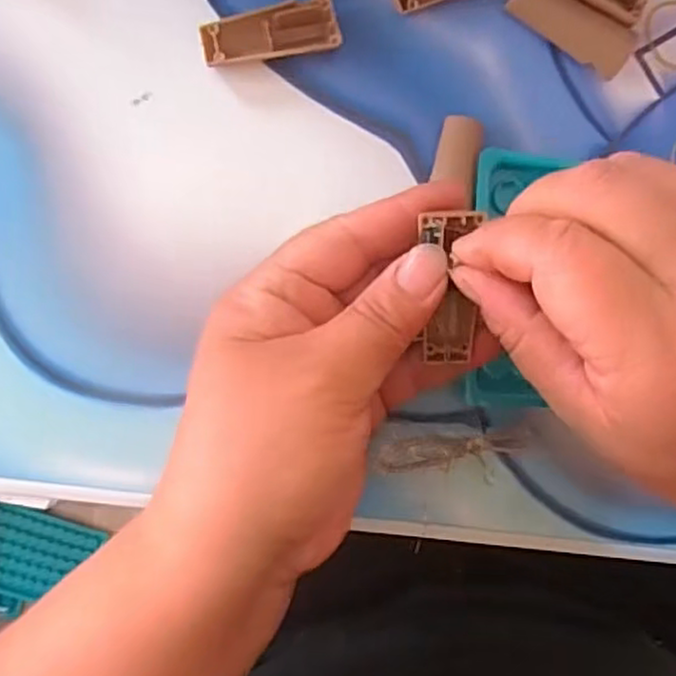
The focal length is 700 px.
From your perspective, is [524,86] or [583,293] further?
[524,86]

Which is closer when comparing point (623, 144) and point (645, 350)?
point (645, 350)

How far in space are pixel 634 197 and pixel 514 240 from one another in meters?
0.031

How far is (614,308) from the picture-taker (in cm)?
17.0

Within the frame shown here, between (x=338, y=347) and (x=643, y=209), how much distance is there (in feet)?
0.291

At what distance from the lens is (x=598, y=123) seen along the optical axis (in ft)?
0.887

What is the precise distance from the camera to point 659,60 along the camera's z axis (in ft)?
0.895

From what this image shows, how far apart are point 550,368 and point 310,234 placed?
0.084m

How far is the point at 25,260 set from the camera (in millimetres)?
255

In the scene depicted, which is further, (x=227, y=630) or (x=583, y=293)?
(x=227, y=630)

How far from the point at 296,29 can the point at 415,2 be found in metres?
0.047

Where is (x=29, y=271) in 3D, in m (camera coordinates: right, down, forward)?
(-0.113, -0.024, 0.255)

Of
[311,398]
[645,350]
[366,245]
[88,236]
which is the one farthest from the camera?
[88,236]

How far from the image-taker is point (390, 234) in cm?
22.0

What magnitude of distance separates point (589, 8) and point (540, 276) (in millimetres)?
141

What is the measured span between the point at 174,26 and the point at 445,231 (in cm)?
13.2

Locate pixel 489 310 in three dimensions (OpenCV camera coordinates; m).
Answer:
(0.045, -0.008, 0.209)

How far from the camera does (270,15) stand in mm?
254

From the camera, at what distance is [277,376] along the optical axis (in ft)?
0.652

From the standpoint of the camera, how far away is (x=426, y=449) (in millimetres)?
244

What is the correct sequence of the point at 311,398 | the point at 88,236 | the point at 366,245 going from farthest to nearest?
the point at 88,236
the point at 366,245
the point at 311,398

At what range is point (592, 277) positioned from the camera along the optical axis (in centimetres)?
17.2

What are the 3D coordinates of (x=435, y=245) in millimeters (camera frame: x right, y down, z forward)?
(30, -28, 214)
